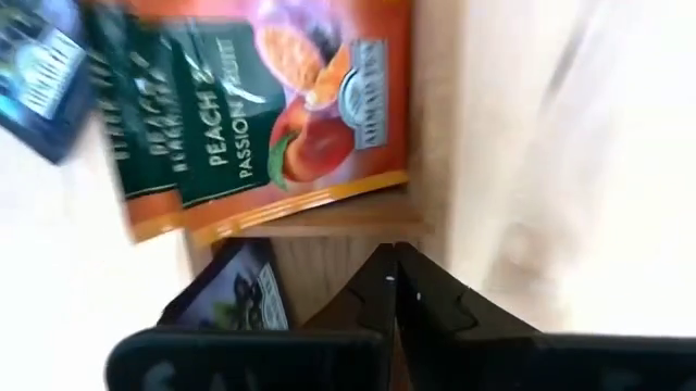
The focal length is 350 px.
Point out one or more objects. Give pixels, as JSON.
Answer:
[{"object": "dark sachet", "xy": [235, 301]}]

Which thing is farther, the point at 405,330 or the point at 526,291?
the point at 526,291

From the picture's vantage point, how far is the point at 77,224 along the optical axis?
0.15m

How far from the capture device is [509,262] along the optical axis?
0.520ft

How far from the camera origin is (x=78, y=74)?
0.13 metres

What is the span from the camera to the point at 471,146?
0.14 m

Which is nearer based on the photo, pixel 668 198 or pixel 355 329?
pixel 355 329

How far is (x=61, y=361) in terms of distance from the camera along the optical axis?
0.17 meters

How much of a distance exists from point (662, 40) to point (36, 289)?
279 mm

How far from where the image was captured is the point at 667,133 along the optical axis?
0.14 metres

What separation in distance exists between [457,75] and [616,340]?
0.382 feet

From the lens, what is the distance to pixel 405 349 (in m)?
0.09

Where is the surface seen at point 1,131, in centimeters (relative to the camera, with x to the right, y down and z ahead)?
(-13.6, -2.6, 13.6)

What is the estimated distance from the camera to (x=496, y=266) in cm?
15.9

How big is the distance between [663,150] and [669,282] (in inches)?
2.59

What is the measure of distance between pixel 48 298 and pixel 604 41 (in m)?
0.26

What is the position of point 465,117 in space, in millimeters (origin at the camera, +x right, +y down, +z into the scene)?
(45, -32, 138)

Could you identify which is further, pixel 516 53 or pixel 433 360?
pixel 516 53
